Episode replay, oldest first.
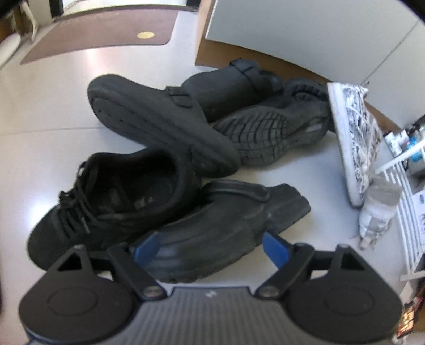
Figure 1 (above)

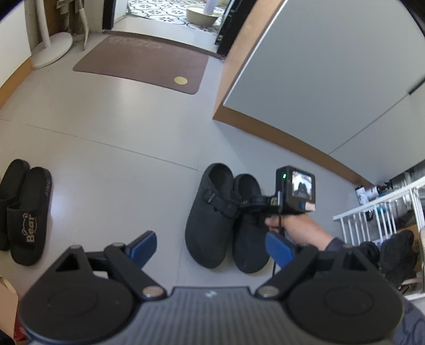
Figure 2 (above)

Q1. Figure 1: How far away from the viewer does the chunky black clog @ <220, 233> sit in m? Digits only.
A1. 0.215

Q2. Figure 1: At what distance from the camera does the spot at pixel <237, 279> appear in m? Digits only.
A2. 0.296

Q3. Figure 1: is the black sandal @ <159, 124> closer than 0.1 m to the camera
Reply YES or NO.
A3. NO

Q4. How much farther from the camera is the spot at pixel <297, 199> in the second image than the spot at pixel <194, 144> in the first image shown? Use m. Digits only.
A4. 0.088

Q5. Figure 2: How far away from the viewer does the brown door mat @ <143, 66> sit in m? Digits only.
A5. 0.717

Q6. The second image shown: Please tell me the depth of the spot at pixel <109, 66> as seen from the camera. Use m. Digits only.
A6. 0.660

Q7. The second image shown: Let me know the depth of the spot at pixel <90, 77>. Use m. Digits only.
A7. 0.609

